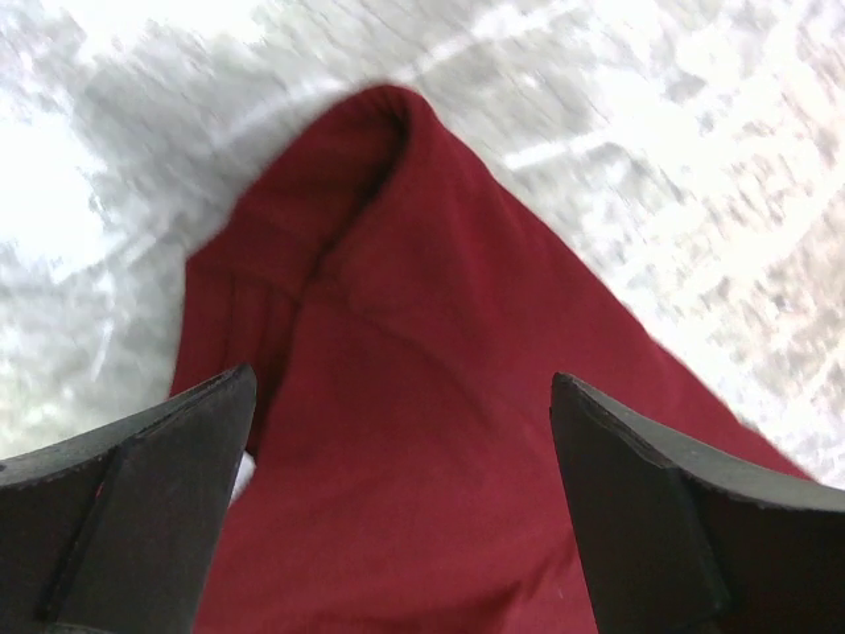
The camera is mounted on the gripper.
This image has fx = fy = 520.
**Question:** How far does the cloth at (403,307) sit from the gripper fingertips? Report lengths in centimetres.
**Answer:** 4.8cm

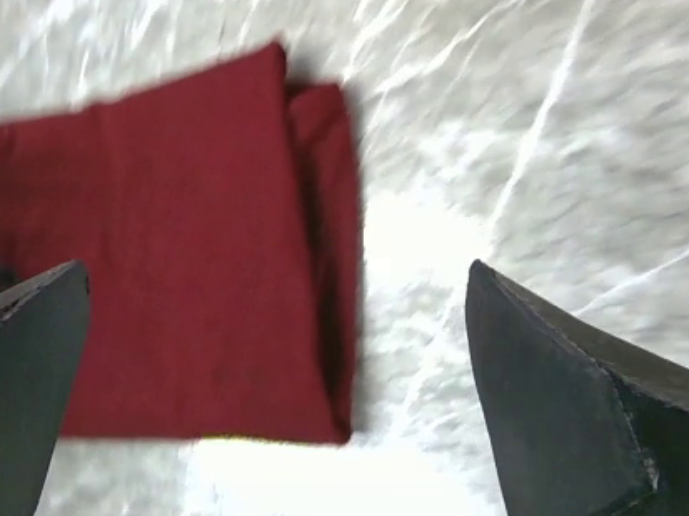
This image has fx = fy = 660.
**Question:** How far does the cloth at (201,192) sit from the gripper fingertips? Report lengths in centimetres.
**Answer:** 22.7cm

